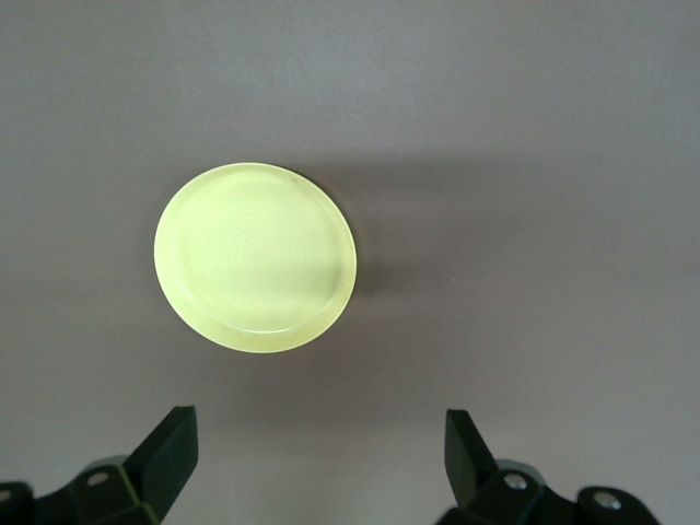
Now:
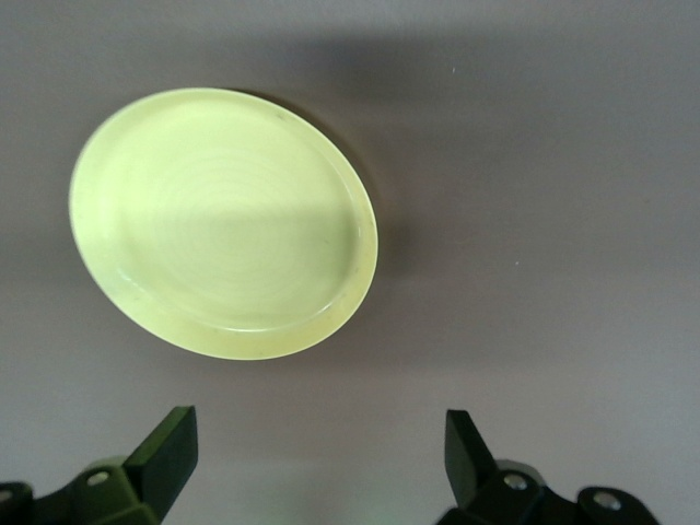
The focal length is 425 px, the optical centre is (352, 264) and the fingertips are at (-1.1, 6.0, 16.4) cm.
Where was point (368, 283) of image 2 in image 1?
[349, 293]
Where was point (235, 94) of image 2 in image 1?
[269, 166]
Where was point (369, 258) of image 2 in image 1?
[350, 274]
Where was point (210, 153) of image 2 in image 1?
[248, 203]
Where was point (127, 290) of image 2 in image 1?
[181, 298]
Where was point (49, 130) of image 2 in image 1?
[147, 188]
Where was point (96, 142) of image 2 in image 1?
[178, 195]
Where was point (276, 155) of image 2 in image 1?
[291, 205]
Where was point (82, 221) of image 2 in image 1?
[159, 247]
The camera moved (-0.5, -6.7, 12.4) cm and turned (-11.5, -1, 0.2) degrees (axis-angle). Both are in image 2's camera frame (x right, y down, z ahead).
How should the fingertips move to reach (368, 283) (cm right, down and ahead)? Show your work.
In image 1: (349, 293)
Lens distortion: small
Corrected for the turn = (349, 293) rotated by (11.5, 1, -0.2) degrees = (356, 207)
Parallax in y = 207 - 283 = -76 px
Pixels from centre = 207 - 264 = -57 px
Depth = (focal length * move down - pixels from centre * move ahead) / parallax = (425 * (-6.7) - (-57) * 12.4) / (-76) = (-2847.5 - (-706.8)) / (-76) = -2140.7 / (-76) = 28.2 cm
Right of the camera = (x - centre x) * depth / focal length = (368 - 352) * 28.2 / 425 = 1.1 cm
Down from the camera = (y - centre y) * depth / focal length = (283 - 264) * 28.2 / 425 = 1.3 cm
From the fingertips = (right, down, depth) - fingertips = (1.1, 1.3, 28.2) - (-1.1, 6.0, 16.4) = (2.2, -4.7, 11.8) cm
Would the fingertips close on that exact spot? no
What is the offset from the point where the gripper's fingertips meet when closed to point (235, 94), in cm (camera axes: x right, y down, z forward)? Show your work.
In image 1: (269, 166)
Lens distortion: small
Corrected for the turn = (269, 166) rotated by (11.5, 1, -0.2) degrees = (271, 71)
Parallax in x = 271 - 235 = 36 px
Pixels from centre = 271 - 352 = -81 px
Depth = (focal length * move right - pixels from centre * move ahead) / parallax = (425 * (-0.5) - (-81) * 12.4) / 36 = (-212.5 - (-1004.4)) / 36 = 791.9 / 36 = 22.0 cm
Right of the camera = (x - centre x) * depth / focal length = (235 - 352) * 22.0 / 425 = -6.1 cm
Down from the camera = (y - centre y) * depth / focal length = (94 - 264) * 22.0 / 425 = -8.8 cm
From the fingertips = (right, down, depth) - fingertips = (-6.1, -8.8, 22.0) - (-1.1, 6.0, 16.4) = (-5.0, -14.8, 5.6) cm
Would the fingertips close on that exact spot? no
